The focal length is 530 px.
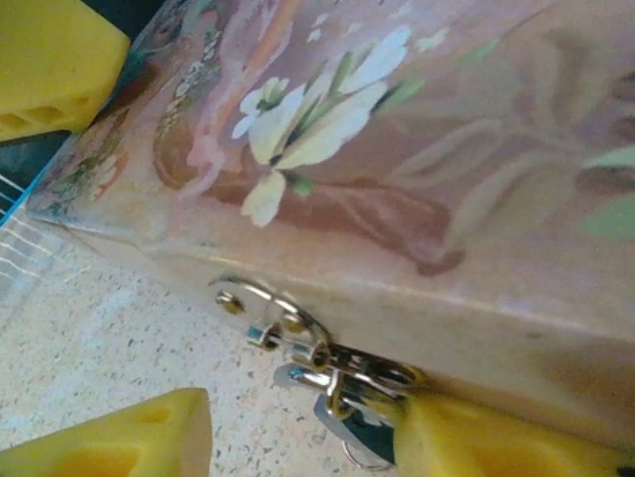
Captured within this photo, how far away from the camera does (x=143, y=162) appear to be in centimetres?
10.8

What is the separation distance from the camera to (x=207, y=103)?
10.2 cm

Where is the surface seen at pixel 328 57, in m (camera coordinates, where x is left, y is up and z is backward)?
(-0.002, 0.027, -0.079)

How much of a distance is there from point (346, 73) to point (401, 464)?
6.4 centimetres

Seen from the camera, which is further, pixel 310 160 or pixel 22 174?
pixel 22 174

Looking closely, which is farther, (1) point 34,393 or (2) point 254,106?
(1) point 34,393

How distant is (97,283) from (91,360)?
0.195 feet

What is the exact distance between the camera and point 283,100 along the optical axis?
8.1 cm

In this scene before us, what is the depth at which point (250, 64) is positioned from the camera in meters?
0.10

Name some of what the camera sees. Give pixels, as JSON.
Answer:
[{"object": "thin wire ring", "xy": [362, 461]}, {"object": "silvery hasp", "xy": [265, 300]}, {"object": "tiny padlock", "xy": [360, 419]}]

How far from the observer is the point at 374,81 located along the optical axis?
2.63 inches

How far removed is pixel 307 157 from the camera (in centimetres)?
6.7

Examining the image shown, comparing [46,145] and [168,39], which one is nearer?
[168,39]

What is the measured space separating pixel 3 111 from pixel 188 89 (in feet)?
0.20

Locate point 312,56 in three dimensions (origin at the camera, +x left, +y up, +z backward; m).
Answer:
(0.001, 0.029, -0.083)

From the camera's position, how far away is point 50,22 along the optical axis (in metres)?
0.14

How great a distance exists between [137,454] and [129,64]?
0.475ft

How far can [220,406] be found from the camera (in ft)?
0.60
